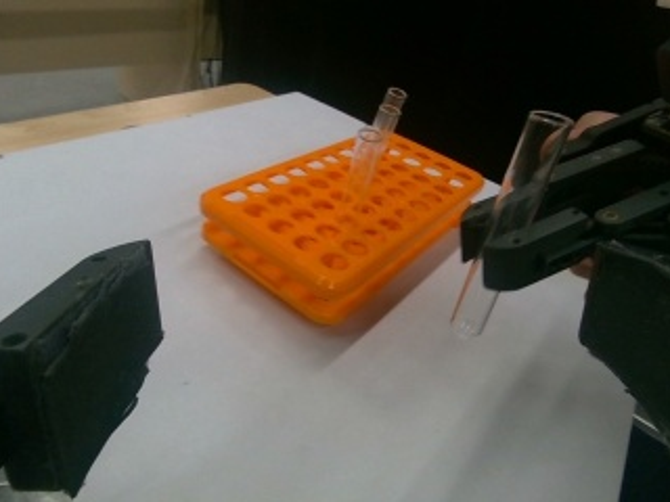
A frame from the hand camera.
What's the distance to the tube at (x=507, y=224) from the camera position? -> The tube at (x=507, y=224) sits about 177 millimeters away.
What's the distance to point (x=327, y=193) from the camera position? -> Point (x=327, y=193) sits about 342 millimeters away.
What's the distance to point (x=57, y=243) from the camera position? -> Point (x=57, y=243) sits about 307 millimeters away.
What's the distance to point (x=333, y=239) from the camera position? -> Point (x=333, y=239) sits about 297 millimeters away.
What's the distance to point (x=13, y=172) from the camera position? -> Point (x=13, y=172) sits about 360 millimeters away.
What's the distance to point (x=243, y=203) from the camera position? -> Point (x=243, y=203) sits about 306 millimeters away.
